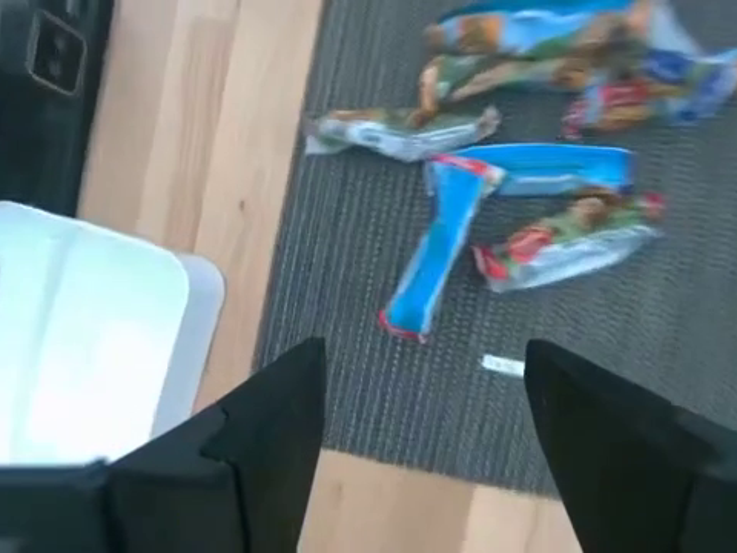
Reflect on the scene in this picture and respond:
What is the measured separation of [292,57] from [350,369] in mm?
226

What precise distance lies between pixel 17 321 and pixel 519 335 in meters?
0.345

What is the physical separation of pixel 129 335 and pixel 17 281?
78mm

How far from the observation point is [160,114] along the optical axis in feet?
1.197

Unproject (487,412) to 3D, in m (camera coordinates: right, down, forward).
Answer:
(0.085, 0.096, 0.353)

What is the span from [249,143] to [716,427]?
34.3 centimetres

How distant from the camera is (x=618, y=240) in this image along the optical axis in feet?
1.074

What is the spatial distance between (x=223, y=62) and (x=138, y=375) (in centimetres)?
23.2

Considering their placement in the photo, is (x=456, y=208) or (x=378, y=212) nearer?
(x=456, y=208)

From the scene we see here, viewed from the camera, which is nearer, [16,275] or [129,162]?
[16,275]

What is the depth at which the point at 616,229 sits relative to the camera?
326mm

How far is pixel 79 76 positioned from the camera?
1.154ft

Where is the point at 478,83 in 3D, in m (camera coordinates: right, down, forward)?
(0.071, -0.125, 0.320)

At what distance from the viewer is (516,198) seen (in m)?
0.344

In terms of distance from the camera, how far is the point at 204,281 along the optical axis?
1.099ft

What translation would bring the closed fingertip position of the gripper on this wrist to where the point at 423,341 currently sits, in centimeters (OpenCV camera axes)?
(2.7, 2.8, 24.5)

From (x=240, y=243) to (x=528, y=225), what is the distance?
0.205m

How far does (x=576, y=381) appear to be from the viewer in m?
0.082

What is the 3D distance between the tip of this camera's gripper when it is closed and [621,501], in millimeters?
47

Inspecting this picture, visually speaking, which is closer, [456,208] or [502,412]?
[456,208]

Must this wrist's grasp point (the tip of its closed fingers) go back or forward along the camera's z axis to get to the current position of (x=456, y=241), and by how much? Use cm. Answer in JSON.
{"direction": "forward", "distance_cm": 20.4}

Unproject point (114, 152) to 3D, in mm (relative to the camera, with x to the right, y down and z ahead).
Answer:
(-188, -92, 369)

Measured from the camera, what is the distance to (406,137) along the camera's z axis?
335 mm

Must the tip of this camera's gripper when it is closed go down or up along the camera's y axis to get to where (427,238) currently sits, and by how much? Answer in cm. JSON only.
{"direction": "up", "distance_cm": 4.2}

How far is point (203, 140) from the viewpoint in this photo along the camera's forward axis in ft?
1.189
